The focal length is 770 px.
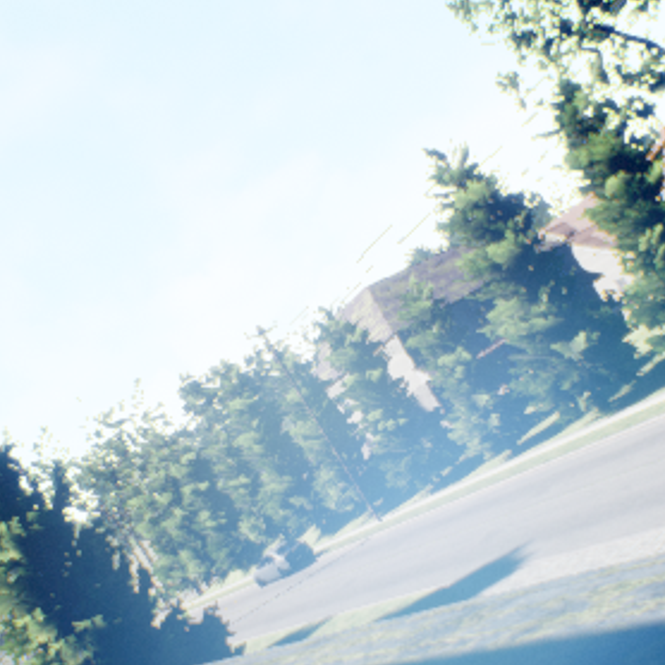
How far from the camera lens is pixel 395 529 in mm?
33279

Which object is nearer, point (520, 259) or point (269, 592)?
point (520, 259)

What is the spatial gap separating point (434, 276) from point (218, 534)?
24.2 m

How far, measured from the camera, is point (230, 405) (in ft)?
153

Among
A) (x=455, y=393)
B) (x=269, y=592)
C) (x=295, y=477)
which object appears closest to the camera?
(x=455, y=393)

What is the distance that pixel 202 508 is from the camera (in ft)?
182

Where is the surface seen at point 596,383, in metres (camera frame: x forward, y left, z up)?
(30.34, -10.52, -2.12)

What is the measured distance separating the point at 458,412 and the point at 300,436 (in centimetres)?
1146

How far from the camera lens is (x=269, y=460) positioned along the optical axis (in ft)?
153

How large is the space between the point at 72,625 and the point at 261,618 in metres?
15.2

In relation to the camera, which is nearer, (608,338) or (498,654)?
(498,654)

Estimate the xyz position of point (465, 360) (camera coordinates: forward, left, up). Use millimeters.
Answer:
(33510, -5808, -1298)

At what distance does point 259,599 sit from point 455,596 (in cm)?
2336

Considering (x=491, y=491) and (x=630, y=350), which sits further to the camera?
(x=630, y=350)

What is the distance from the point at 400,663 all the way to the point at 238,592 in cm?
4609

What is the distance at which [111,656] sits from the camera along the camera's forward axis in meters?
16.5

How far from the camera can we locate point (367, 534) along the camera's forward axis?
3646 cm

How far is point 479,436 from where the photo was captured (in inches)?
1308

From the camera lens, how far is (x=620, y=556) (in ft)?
44.0

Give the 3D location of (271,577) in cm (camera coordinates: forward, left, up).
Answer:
(4084, 336, -1355)

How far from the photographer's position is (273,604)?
3340 centimetres

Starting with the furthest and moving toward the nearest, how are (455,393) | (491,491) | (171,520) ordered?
(171,520), (455,393), (491,491)

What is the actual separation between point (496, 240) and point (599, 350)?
5.77 metres
